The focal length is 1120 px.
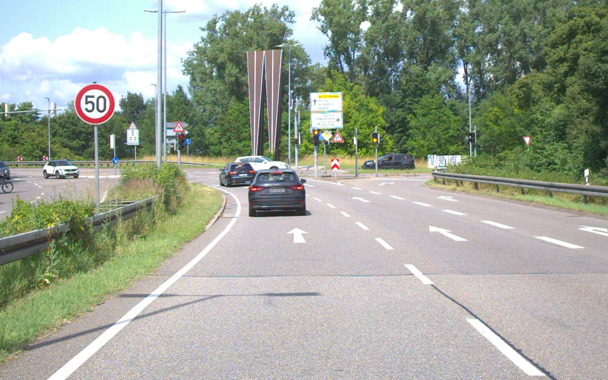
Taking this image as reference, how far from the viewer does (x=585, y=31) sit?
2550 inches

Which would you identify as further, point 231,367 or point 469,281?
point 469,281

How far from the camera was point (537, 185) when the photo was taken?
4118cm

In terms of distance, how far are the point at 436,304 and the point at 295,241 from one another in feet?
34.4

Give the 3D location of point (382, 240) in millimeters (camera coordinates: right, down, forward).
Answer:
(1591, 1018, 22771)

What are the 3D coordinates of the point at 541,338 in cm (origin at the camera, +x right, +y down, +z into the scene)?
(215, 133, 1013)

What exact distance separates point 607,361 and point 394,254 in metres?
10.2

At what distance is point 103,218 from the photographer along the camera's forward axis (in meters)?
17.1

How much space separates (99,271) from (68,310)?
181 inches

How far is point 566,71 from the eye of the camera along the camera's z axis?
2622 inches

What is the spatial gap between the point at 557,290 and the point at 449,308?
92.4 inches

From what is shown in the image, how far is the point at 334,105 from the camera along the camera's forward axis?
77.3 m

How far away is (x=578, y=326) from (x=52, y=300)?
5406 mm

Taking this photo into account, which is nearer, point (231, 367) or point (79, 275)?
point (231, 367)

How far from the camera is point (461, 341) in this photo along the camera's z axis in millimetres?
9917

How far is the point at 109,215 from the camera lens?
741 inches

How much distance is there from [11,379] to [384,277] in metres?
8.21

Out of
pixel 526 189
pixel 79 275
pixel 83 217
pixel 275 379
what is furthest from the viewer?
pixel 526 189

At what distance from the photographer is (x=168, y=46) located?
34336 mm

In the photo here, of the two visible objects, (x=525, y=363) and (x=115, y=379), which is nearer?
(x=115, y=379)

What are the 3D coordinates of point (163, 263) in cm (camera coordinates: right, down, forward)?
(-212, 111, 1693)

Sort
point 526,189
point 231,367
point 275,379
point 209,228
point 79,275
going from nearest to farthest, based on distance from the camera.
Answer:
point 275,379 < point 231,367 < point 79,275 < point 209,228 < point 526,189

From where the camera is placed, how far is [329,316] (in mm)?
11468
